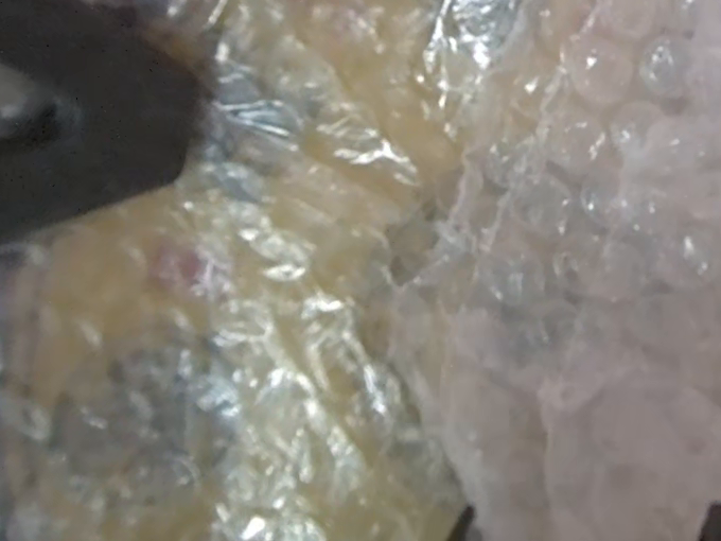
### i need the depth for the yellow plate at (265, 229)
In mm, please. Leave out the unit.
127

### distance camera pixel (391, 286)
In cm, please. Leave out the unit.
12.5

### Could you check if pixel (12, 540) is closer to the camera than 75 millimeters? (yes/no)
no

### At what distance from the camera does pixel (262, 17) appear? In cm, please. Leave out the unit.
12.4

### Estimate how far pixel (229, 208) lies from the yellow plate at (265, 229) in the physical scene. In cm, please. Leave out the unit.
0.6

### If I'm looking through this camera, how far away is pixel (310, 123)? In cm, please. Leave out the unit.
12.4

